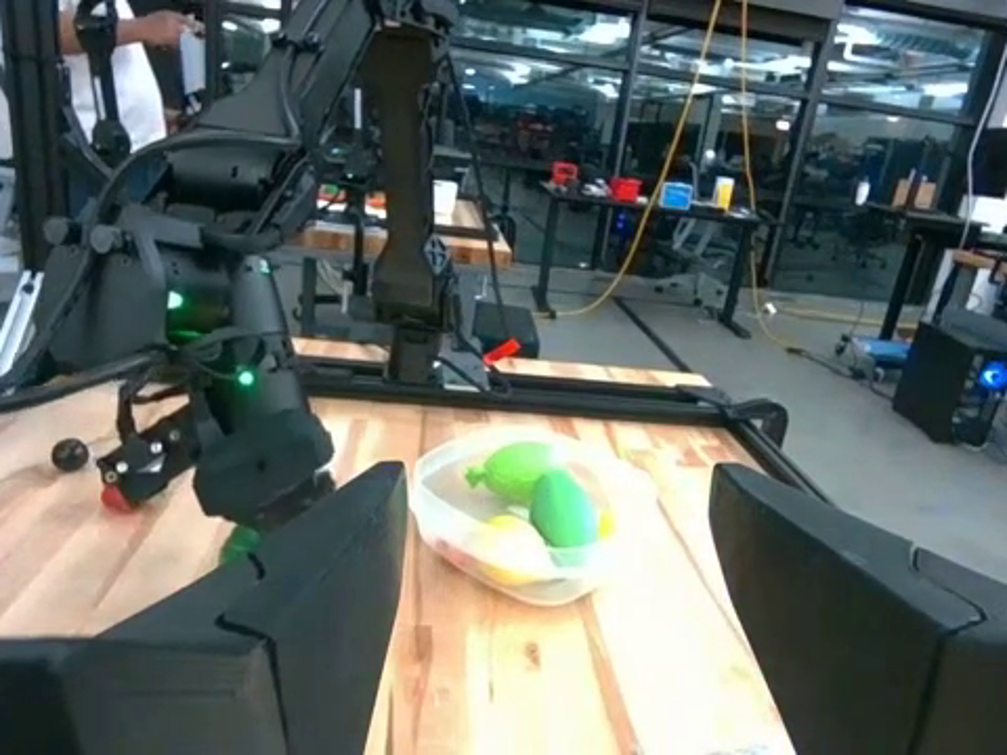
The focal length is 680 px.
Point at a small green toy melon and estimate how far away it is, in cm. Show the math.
Location: (519, 462)
Edges: (511, 443), (511, 502)
Apparent span = 502 - 443 = 59 px
True span ≈ 4.7 cm
Depth = focal length * true span / apparent span = 680 * 4.7 / 59 = 54.2 cm
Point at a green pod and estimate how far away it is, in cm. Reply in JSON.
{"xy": [565, 516], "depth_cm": 46.6}
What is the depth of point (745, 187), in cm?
453.6
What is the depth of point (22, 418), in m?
0.591
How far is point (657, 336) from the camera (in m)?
3.957
